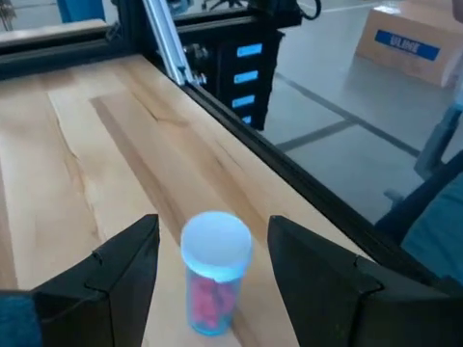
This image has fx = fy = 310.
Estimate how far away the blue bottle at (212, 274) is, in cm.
11.8
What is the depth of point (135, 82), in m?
0.353
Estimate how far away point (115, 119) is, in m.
0.295
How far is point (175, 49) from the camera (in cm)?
35.6
